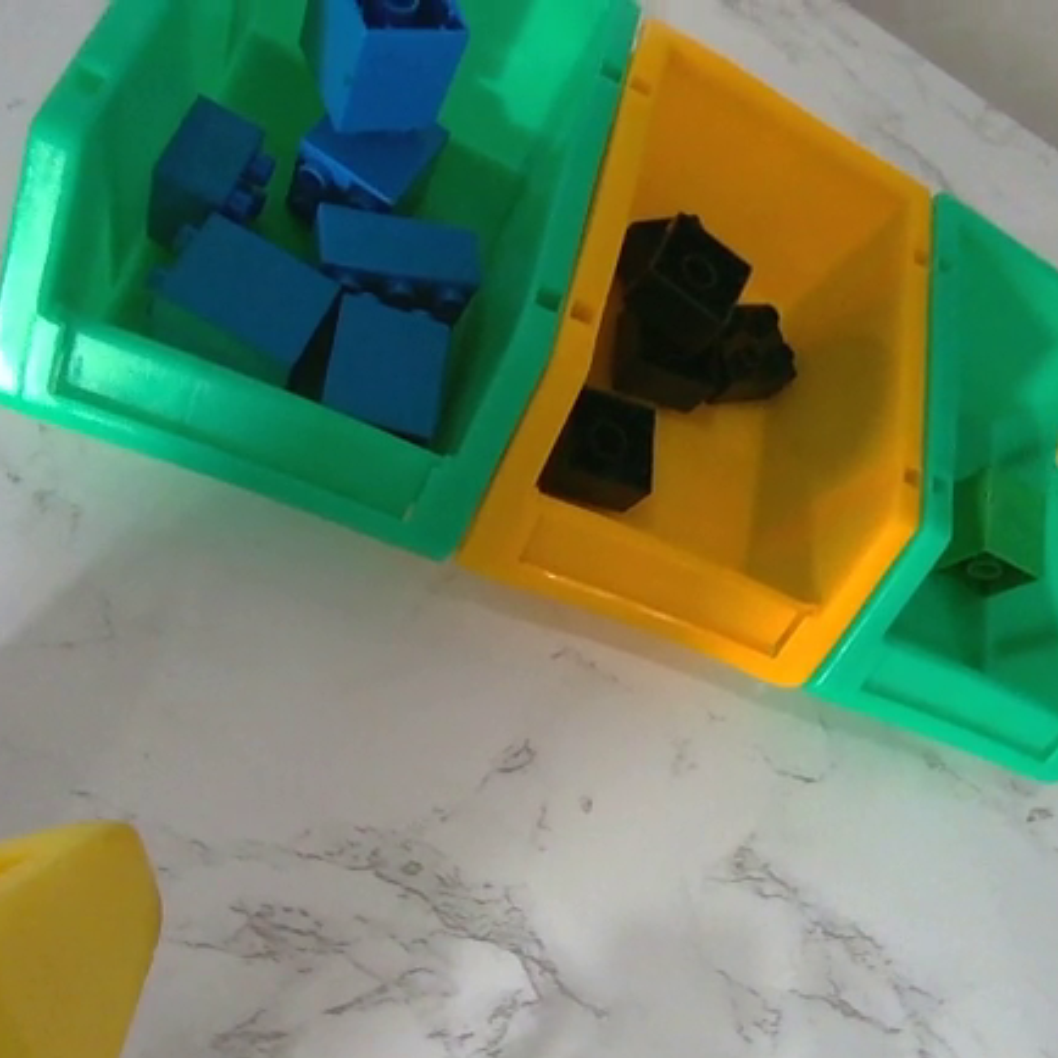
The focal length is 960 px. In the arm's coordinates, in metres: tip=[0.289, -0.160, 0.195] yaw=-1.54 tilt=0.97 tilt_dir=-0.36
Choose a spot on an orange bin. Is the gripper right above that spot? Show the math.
Orange bin: at (822, 271)
Where the gripper would land: (286, 905)
Offset right in the image ≈ 0.161 m
Offset up in the image ≈ 0.234 m
Image right, in the arm's axes = (cos(yaw), sin(yaw)) = (cos(-1.54), sin(-1.54)) = (0.031, -1.000)
Image up, in the arm's axes = (-sin(yaw), cos(yaw)) = (1.000, 0.031)
Move = offset right * image right + offset up * image up = 0.161 * (0.031, -1.000) + 0.234 * (1.000, 0.031) = (0.239, -0.154) m
New position = tip + move = (0.289, -0.160) + (0.239, -0.154) = (0.528, -0.314) m
Length of the move = sqrt(0.239^2 + (-0.154)^2) = 0.284 m
Lined up (within 0.02 m)? 0.284 >= 0.02, so no
